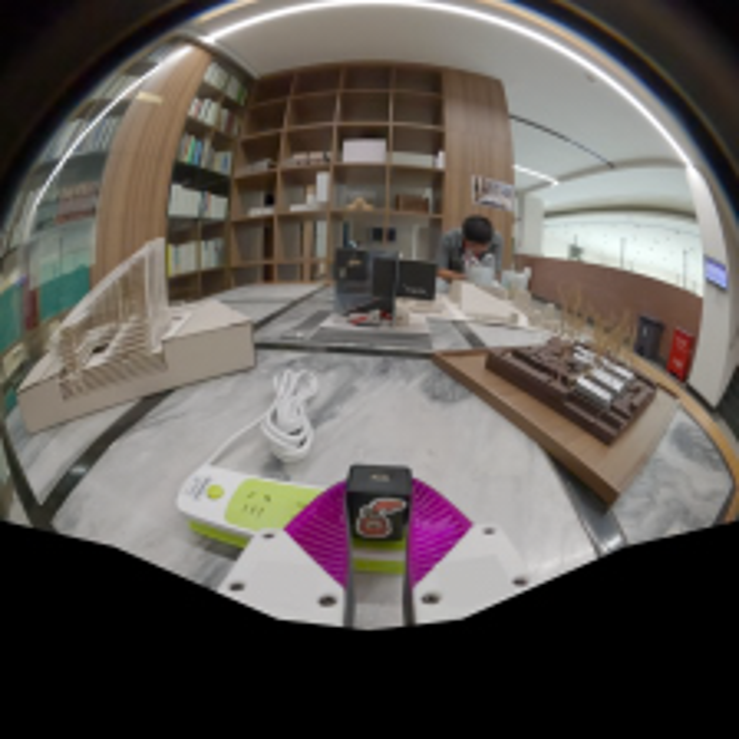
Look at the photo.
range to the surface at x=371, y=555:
16 centimeters
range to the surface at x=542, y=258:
551 centimeters
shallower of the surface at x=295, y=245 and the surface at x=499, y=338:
the surface at x=499, y=338
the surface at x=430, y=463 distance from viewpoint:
29 centimeters
